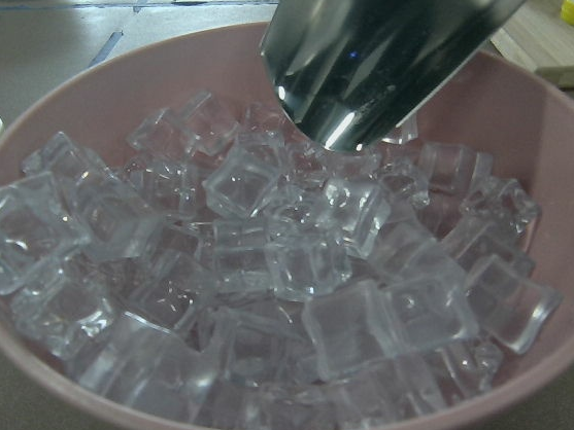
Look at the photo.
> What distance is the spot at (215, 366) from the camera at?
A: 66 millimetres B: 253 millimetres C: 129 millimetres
C
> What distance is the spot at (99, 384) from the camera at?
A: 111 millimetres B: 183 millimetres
A
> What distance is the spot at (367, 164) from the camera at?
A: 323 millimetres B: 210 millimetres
B
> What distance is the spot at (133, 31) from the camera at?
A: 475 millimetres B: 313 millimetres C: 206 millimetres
A
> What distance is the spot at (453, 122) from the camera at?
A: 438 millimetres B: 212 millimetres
B
